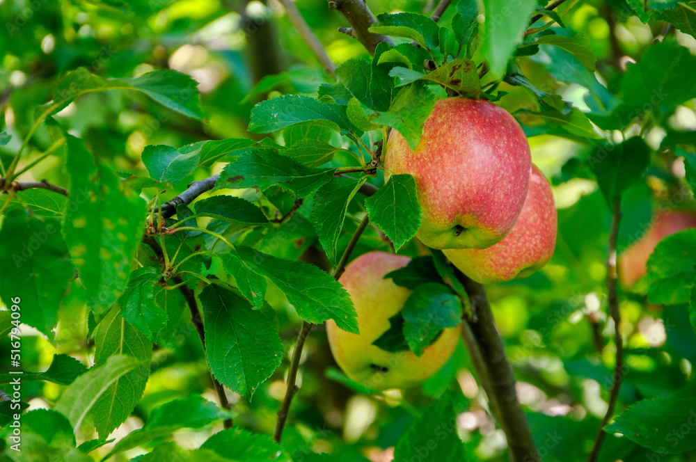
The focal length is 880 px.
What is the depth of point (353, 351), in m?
0.635
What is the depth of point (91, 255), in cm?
38.3
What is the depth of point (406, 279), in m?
0.560
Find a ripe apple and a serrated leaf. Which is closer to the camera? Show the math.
Ripe apple: pixel (465, 172), depth ≈ 45.8 cm
Serrated leaf: pixel (101, 227), depth ≈ 38.3 cm
Compare the depths: 38.3 < 45.8
Closer: serrated leaf
